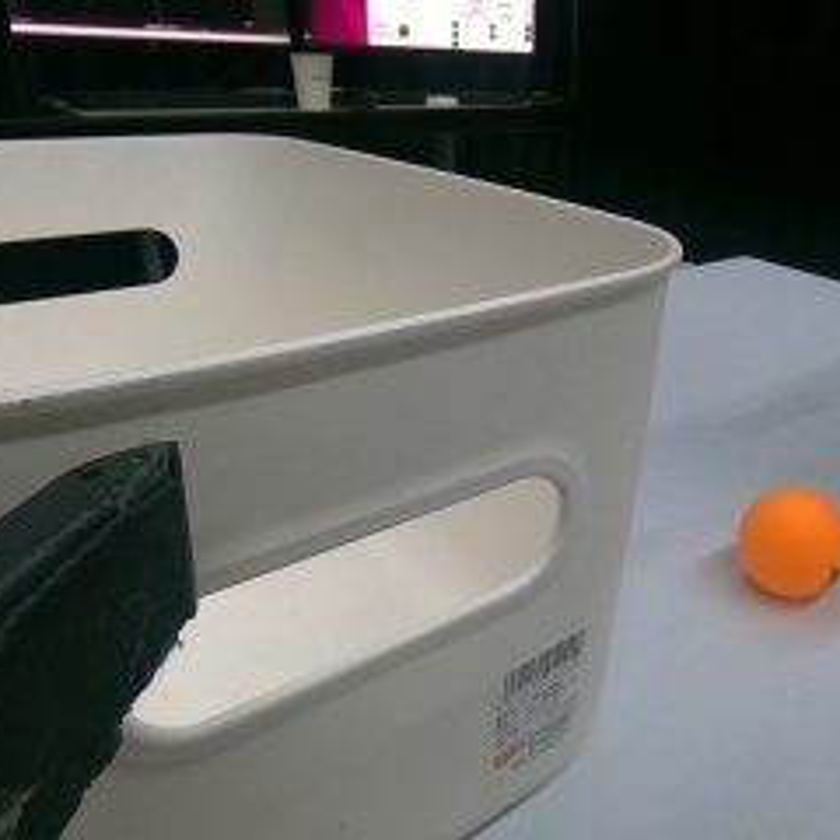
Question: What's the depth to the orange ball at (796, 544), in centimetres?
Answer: roughly 26.9 cm

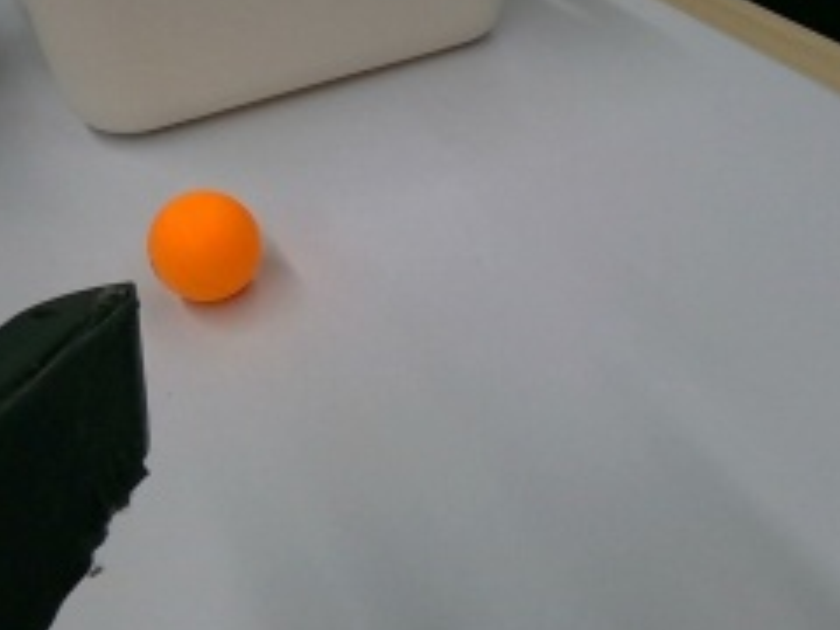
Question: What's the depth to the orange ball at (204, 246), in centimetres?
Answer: roughly 25.9 cm

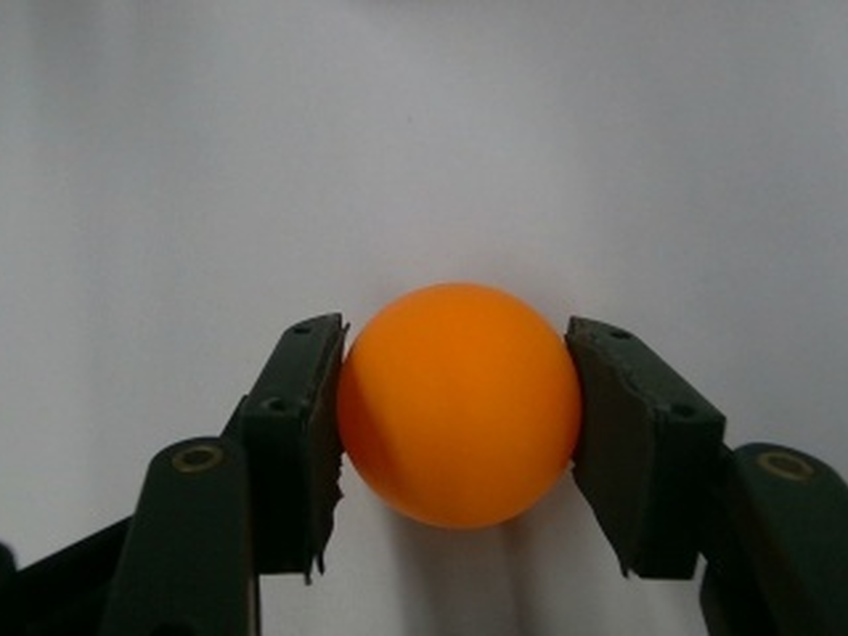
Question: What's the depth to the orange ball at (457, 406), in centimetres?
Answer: roughly 6.7 cm

